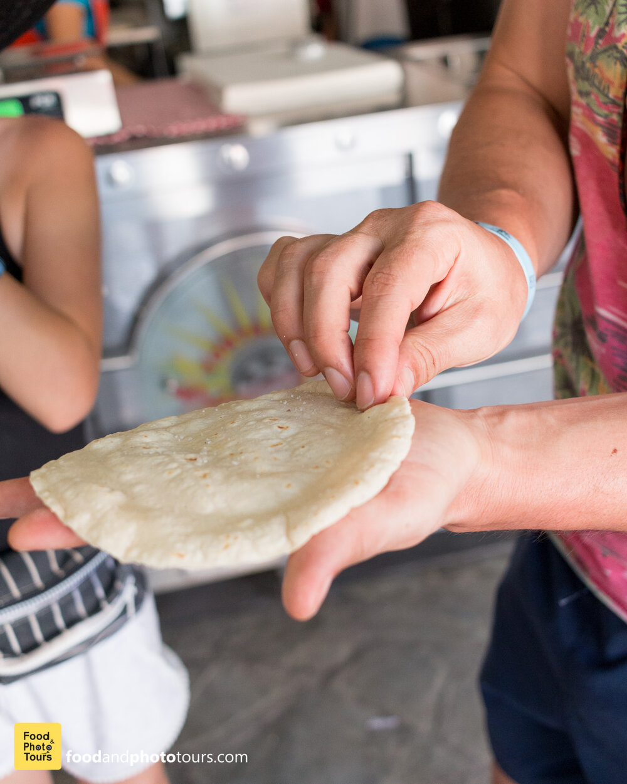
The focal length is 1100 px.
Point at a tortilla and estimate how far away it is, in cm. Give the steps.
Pixel: (228, 478)
Opposite edges: (56, 513), (410, 441)
Span in the image = √((410 - 56)² + (513 - 441)²) = 361 px
Physical span ≈ 14.3 cm
Depth = focal length × physical span / span in the image = 1100 × 14.3 / 361 = 43.6 cm
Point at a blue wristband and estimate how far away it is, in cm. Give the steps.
Pixel: (520, 259)
Opposite edges: (479, 220), (535, 295)
Span in the image = √((535 - 479)² + (295 - 220)²) = 94 px
Physical span ≈ 4.1 cm
Depth = focal length × physical span / span in the image = 1100 × 4.1 / 94 = 48.0 cm
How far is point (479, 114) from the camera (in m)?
0.54
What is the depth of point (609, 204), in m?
0.49
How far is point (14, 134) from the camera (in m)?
0.59
